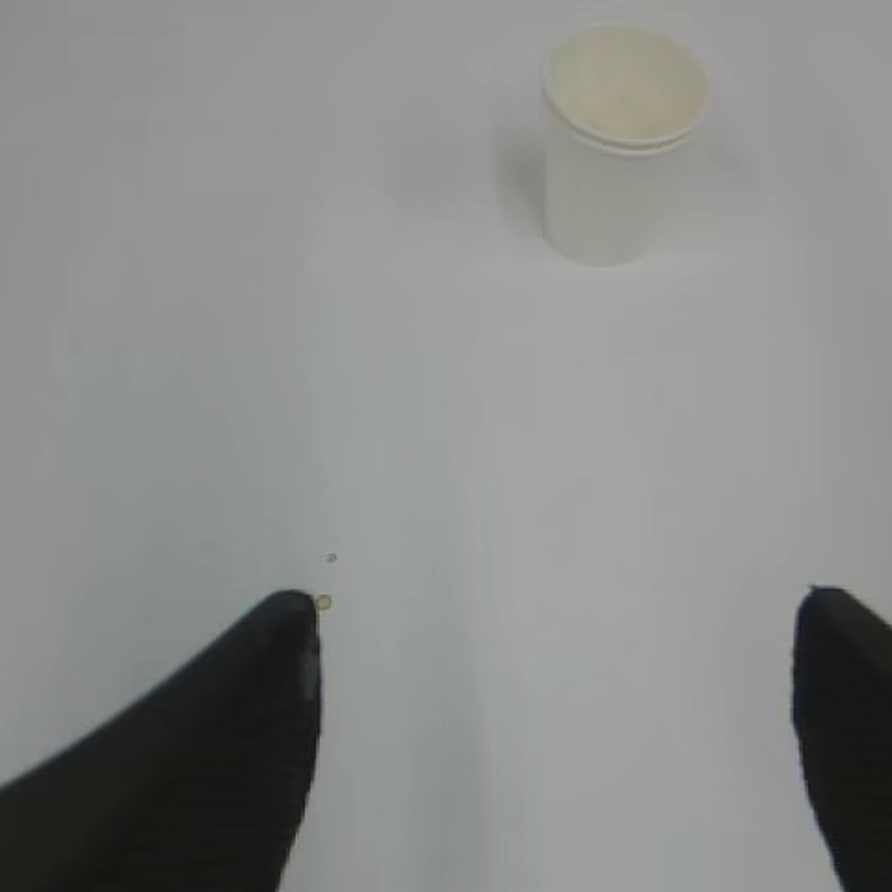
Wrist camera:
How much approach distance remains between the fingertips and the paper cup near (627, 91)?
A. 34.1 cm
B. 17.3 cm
A. 34.1 cm
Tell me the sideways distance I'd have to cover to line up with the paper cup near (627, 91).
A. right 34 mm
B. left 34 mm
A. right 34 mm
